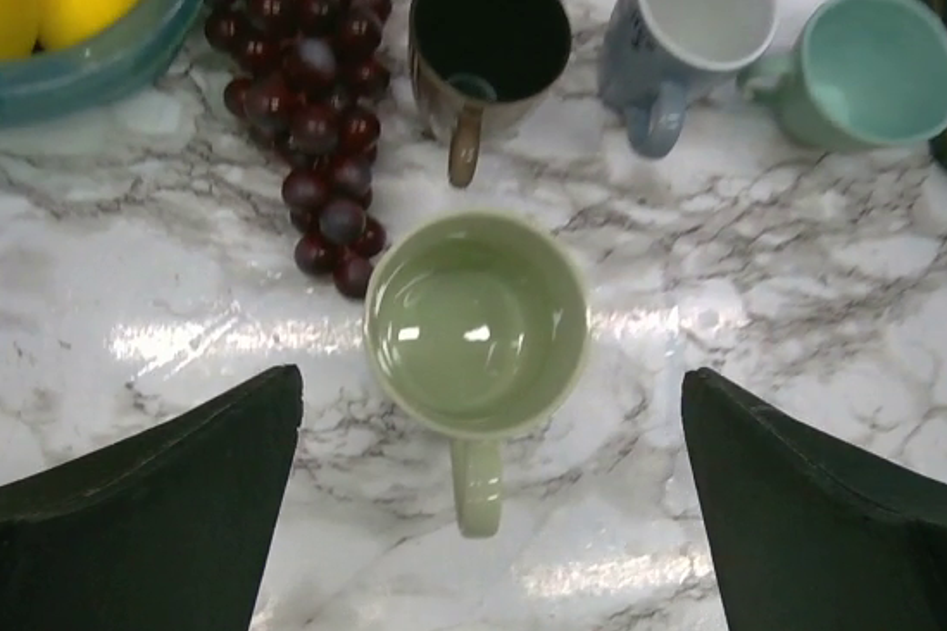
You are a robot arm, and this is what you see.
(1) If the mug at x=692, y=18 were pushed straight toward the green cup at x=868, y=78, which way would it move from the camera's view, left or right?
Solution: right
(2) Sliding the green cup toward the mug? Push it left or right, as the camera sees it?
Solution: left
